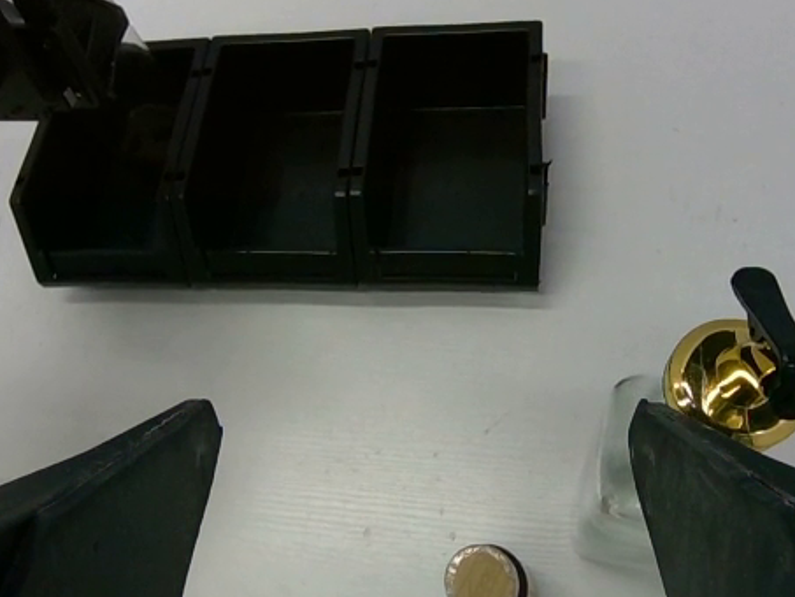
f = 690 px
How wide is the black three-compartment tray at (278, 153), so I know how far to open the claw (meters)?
about 0.183 m

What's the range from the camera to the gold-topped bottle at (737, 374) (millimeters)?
about 161 mm

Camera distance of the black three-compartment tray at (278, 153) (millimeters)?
about 552 mm

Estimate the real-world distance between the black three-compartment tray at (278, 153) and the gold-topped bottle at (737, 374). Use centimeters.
about 45.7 cm

